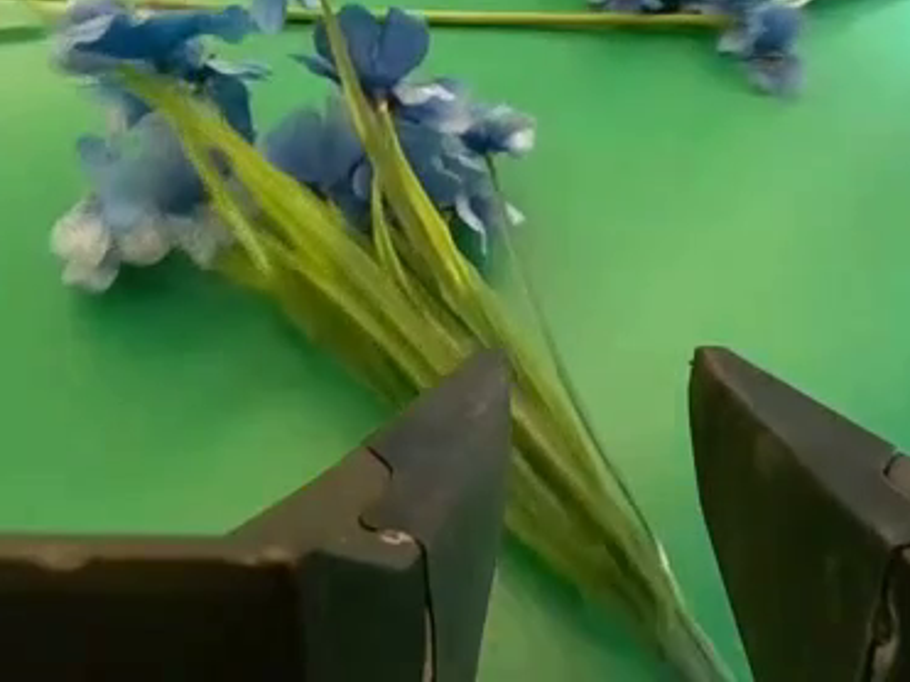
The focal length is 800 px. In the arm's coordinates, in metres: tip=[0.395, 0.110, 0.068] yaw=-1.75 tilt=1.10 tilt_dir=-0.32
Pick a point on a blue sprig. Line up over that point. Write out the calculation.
Blue sprig: at (327, 143)
Spot straight below the gripper: (463, 575)
Error right in the image ~ -0.044 m
Error up in the image ~ 0.084 m
Image right, in the arm's axes = (cos(yaw), sin(yaw)) = (cos(-1.75), sin(-1.75)) = (-0.178, -0.984)
Image up, in the arm's axes = (-sin(yaw), cos(yaw)) = (0.984, -0.178)
Move = error right * image right + error up * image up = -0.044 * (-0.178, -0.984) + 0.084 * (0.984, -0.178) = (0.090, 0.028) m
Target = tip + move = (0.395, 0.110) + (0.090, 0.028) = (0.485, 0.138) m
Length of the move = sqrt(0.090**2 + 0.028**2) = 0.094 m
Already lined up (within 0.02 m)? 0.094 >= 0.02, so no
